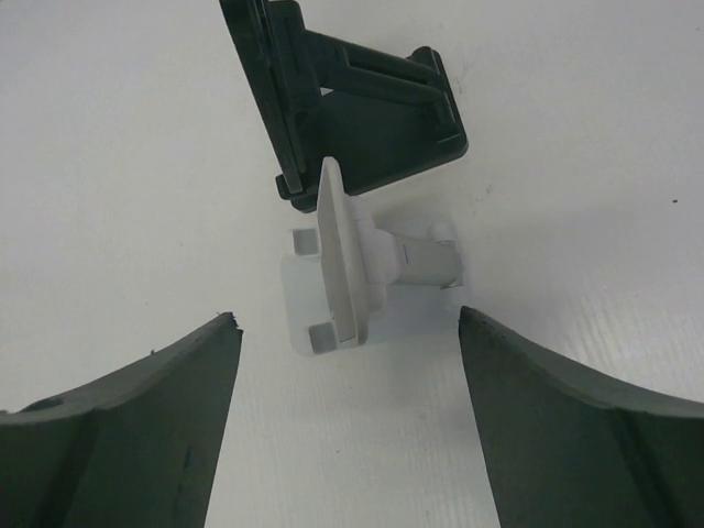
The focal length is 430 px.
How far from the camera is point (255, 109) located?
0.305 meters

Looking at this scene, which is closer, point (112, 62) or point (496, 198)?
point (496, 198)

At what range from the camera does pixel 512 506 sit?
103 mm

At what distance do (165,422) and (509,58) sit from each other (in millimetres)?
256

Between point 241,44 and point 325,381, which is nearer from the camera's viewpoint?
point 241,44

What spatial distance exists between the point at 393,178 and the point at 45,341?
12.41 inches

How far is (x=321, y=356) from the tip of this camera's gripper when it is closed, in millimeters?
121

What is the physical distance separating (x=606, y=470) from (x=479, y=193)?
19.7 cm

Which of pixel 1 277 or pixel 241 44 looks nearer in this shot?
pixel 241 44

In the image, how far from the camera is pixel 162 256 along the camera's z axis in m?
0.319

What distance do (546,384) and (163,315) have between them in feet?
0.946

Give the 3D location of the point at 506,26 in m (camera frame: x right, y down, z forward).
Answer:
(0.090, -0.143, 0.250)

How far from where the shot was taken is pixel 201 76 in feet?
1.075

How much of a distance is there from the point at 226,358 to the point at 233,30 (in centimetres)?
10.0

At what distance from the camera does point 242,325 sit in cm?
28.7

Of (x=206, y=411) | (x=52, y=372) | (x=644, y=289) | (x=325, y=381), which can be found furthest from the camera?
(x=52, y=372)

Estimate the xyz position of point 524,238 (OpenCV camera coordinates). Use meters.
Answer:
(0.092, -0.017, 0.231)

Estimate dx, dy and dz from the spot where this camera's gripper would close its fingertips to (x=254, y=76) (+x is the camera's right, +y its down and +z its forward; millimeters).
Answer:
(-33, -86, 1)

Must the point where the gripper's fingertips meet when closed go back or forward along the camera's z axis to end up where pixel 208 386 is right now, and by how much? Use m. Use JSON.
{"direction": "back", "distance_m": 0.032}

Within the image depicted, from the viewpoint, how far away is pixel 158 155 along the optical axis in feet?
1.092

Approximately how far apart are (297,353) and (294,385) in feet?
0.065

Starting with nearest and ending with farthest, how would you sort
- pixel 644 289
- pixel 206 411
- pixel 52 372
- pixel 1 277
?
pixel 206 411, pixel 644 289, pixel 52 372, pixel 1 277

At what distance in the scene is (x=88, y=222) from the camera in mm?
351

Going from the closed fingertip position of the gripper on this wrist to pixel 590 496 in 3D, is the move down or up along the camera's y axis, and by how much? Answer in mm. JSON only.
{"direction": "down", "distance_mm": 20}

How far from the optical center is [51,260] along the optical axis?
361 mm

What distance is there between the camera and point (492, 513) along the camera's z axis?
220mm

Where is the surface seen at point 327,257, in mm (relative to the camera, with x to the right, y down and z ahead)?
(-9, -4, 141)
